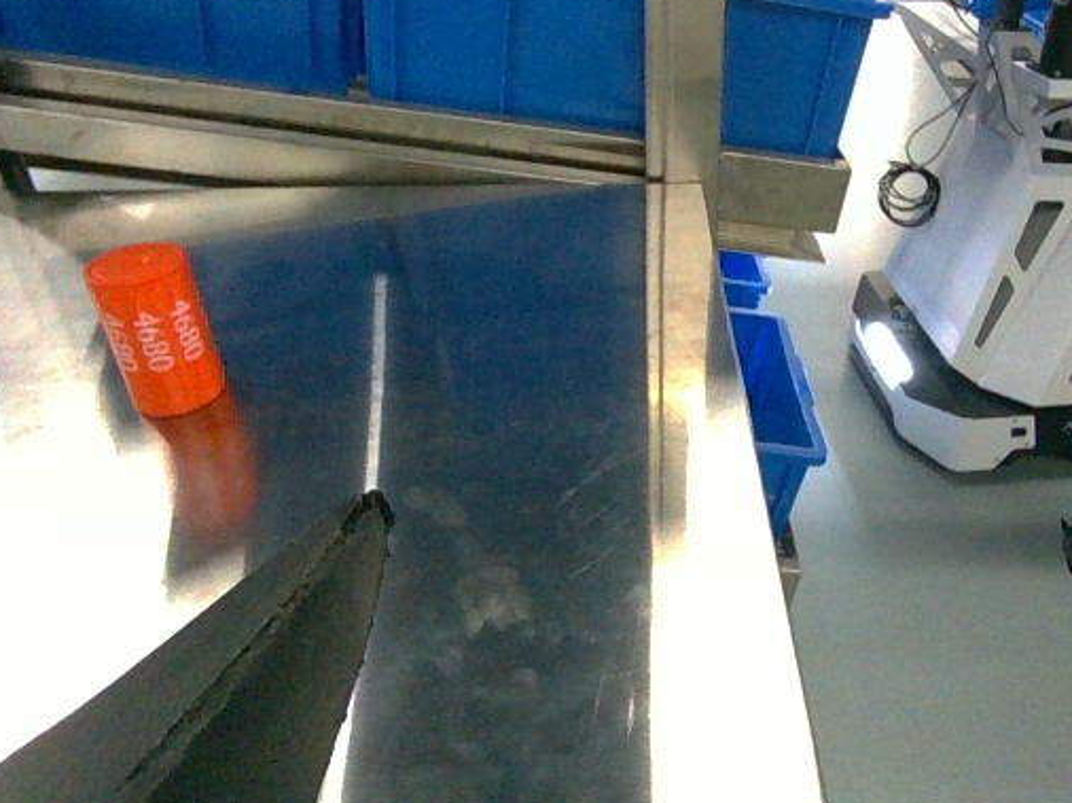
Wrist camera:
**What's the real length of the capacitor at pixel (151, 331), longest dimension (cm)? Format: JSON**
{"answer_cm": 9.2}

